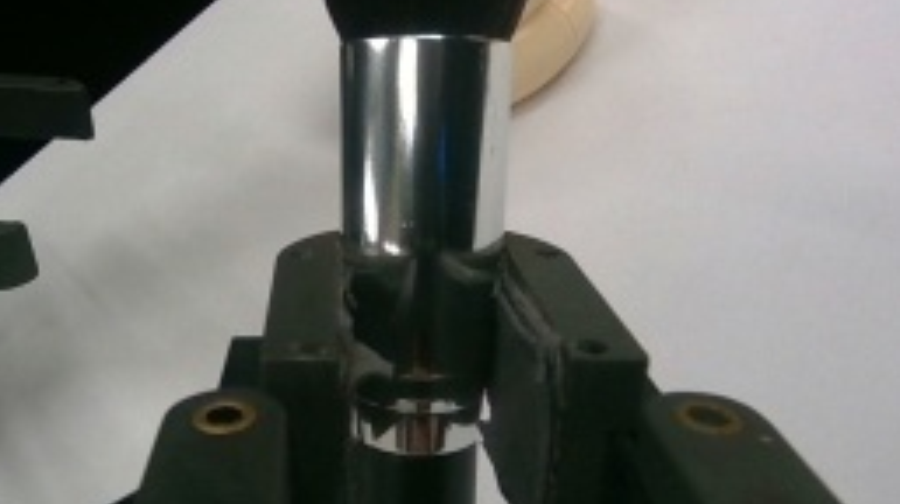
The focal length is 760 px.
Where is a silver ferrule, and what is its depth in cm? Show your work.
Pixel: (425, 82)
Endpoints: (425, 36), (425, 253)
Apparent span = 253 - 36 = 217 px
Actual span ≈ 2.4 cm
Distance from the camera = focal length × actual span / apparent span = 760 × 2.4 / 217 = 8.4 cm
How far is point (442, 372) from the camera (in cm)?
8.6
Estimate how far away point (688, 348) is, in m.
0.215
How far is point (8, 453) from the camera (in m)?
0.329
